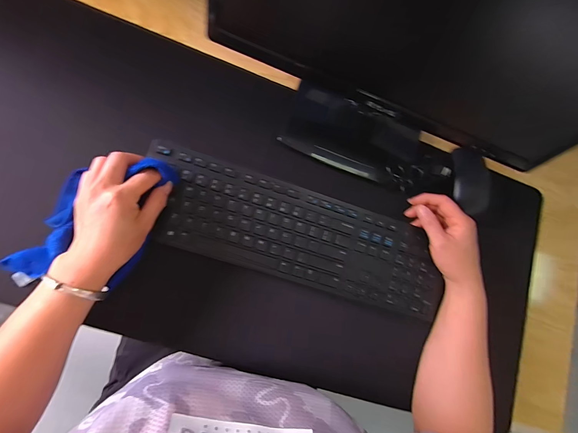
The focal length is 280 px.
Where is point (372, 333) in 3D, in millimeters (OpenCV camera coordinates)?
(115, 163, 390)

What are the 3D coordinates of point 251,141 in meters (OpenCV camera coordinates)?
(-0.065, -0.129, 0.486)

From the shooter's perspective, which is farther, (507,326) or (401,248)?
(507,326)

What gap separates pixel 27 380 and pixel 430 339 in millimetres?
462

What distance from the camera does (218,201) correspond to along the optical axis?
14.47 inches

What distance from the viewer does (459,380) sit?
351 mm

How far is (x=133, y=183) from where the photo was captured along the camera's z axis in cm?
30.2

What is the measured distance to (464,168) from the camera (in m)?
0.455

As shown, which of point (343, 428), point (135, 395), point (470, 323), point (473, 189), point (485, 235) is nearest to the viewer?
point (135, 395)

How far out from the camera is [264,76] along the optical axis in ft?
1.415

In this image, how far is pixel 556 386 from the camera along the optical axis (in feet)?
1.532

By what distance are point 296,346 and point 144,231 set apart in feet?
0.866

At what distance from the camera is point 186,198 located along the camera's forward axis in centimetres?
36.0

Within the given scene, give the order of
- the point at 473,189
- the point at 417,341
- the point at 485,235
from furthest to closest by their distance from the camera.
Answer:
the point at 485,235 > the point at 473,189 > the point at 417,341

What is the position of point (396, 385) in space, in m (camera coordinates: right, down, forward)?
(0.150, 0.236, 0.393)

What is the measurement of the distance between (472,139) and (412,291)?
0.873 ft

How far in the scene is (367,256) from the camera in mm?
392

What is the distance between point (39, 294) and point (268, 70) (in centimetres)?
39.9

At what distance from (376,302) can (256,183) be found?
233 millimetres

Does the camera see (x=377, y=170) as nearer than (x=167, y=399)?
No

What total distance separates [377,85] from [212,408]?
778mm

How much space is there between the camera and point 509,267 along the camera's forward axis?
49.1 cm

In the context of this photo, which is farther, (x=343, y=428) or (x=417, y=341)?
(x=417, y=341)
